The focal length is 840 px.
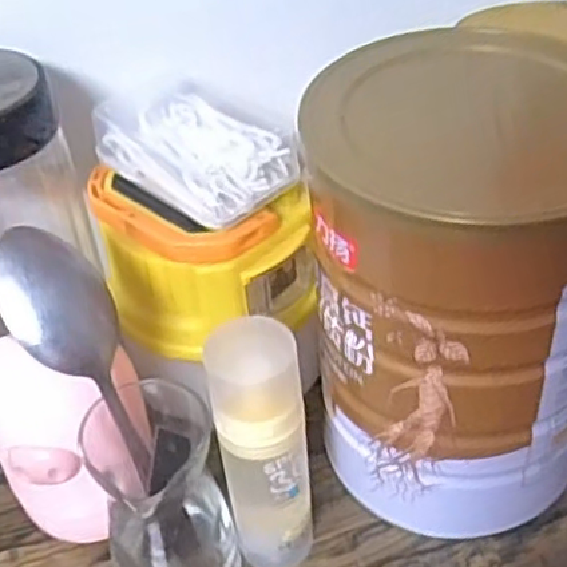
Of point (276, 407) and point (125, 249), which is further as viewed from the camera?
point (125, 249)

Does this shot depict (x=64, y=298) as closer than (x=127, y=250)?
Yes

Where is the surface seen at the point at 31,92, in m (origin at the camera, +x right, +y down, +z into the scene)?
(-0.100, -0.076, 0.345)

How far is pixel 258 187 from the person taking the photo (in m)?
0.357

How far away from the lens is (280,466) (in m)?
0.327

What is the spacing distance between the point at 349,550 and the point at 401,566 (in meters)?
0.025

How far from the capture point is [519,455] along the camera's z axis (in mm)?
347

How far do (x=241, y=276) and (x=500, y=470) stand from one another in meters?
0.138

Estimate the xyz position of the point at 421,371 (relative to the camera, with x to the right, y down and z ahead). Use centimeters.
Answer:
(5.2, 3.3, 31.3)

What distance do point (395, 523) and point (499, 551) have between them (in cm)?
4.9

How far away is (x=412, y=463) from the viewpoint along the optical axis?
0.353 m

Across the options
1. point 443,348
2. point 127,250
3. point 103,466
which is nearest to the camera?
point 443,348

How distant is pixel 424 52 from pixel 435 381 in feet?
0.417

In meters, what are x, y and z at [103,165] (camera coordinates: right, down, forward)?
(-0.080, -0.053, 0.385)

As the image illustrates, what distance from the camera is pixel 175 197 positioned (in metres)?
0.358

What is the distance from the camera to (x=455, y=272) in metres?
0.298

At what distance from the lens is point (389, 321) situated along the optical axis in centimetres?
30.2

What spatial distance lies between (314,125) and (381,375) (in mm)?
100

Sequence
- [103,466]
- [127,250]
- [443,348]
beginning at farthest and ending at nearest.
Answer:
1. [127,250]
2. [103,466]
3. [443,348]

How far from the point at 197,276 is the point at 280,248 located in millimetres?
40

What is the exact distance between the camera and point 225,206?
1.154ft

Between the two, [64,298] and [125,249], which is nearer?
[64,298]

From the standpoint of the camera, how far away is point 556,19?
41.3cm
